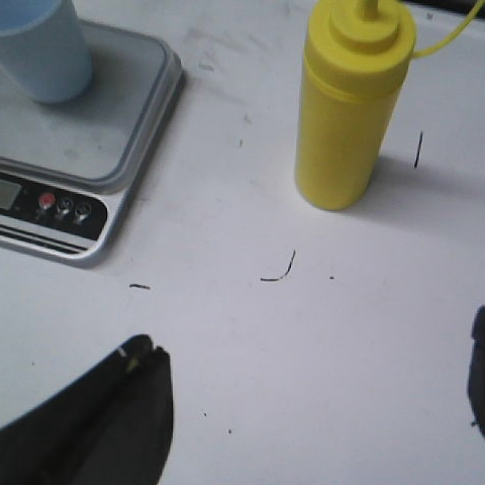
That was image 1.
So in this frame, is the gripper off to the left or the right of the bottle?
left
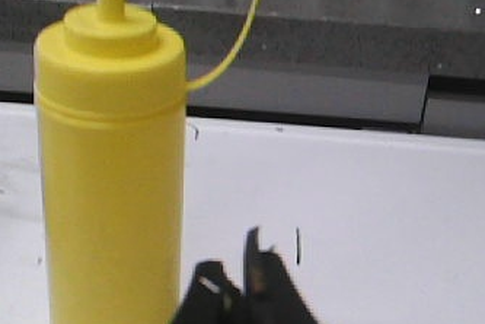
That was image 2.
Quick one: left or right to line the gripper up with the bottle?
left
